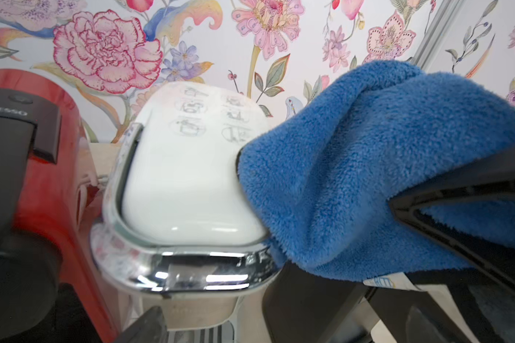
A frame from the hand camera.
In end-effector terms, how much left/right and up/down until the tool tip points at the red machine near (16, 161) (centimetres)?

Left 16.2 centimeters and up 3.1 centimeters

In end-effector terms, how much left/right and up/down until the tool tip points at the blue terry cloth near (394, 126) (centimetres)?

Right 4.5 centimeters and up 6.0 centimeters

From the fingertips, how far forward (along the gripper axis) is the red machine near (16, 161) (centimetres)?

About 7.4 centimeters

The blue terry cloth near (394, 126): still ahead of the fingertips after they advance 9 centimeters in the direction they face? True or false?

False

